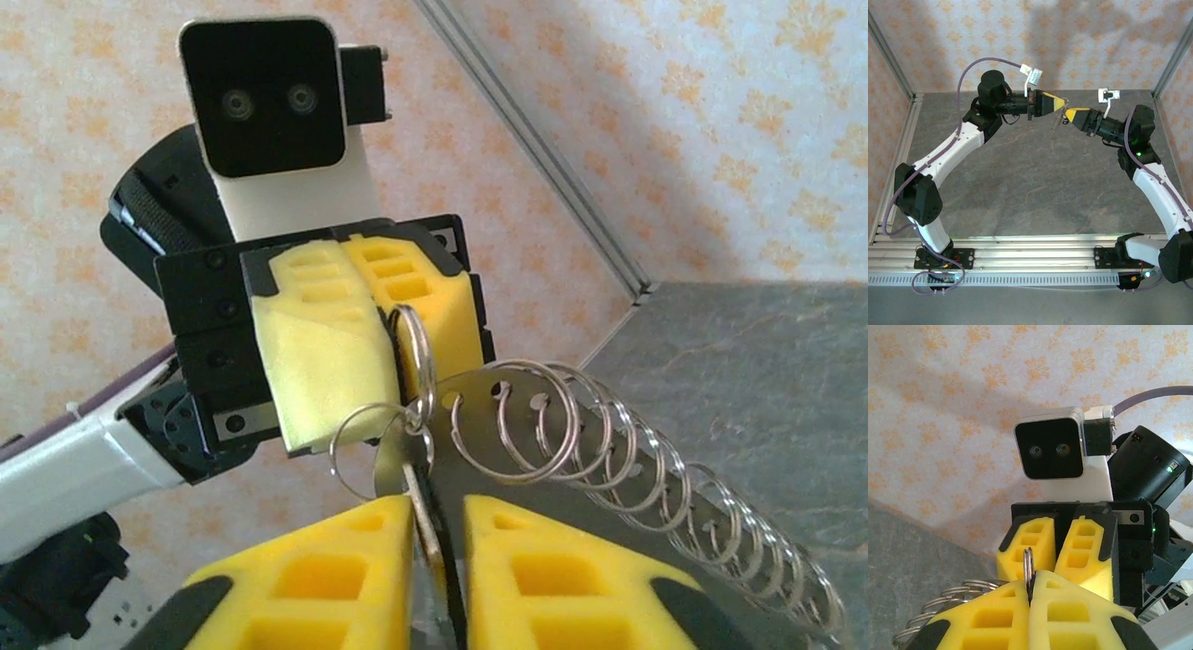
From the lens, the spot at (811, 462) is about 462 millimeters away.
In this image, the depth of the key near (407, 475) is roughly 100 millimeters.
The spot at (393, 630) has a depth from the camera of 60 millimeters.
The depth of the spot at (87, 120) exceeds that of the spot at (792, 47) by 205 millimeters.
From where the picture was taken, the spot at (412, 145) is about 800 millimeters away.
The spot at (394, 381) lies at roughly 101 millimeters from the camera.
